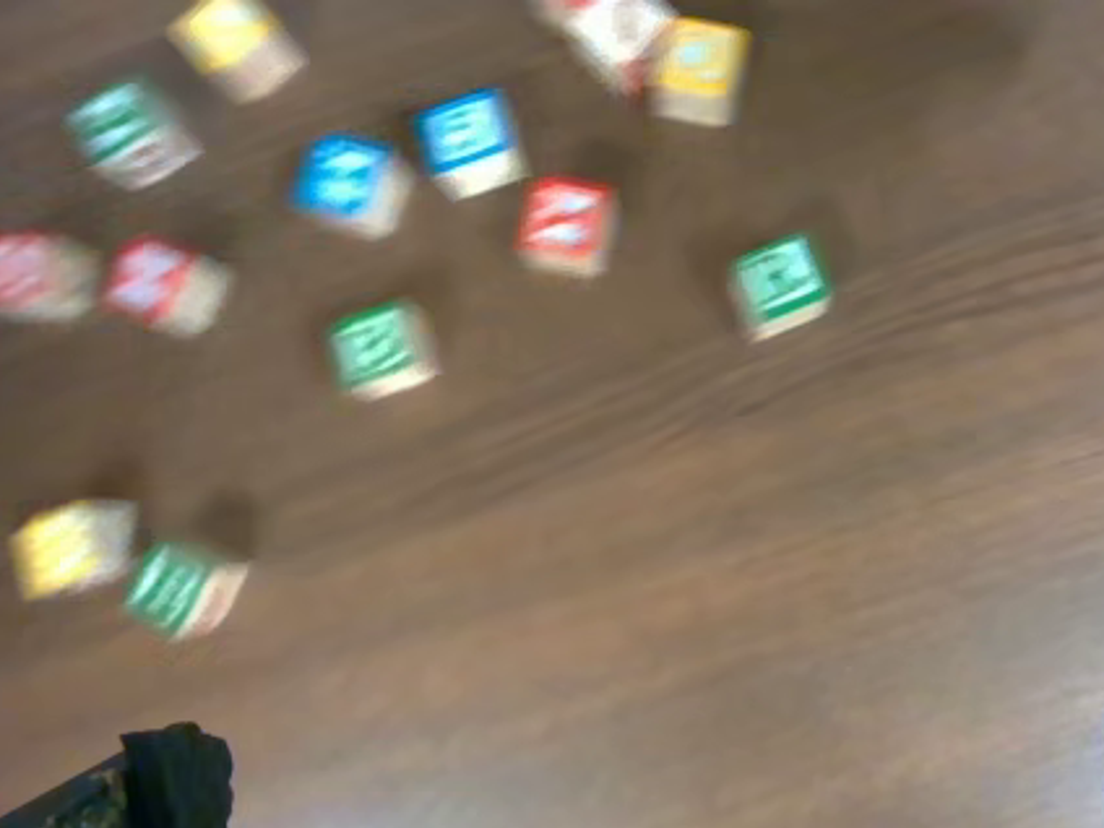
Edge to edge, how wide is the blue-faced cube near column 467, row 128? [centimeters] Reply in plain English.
roughly 3.9 centimetres
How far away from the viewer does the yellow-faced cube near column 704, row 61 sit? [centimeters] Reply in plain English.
35.5 centimetres.
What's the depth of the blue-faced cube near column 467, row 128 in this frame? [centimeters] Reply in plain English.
Estimated at 36.4 centimetres.
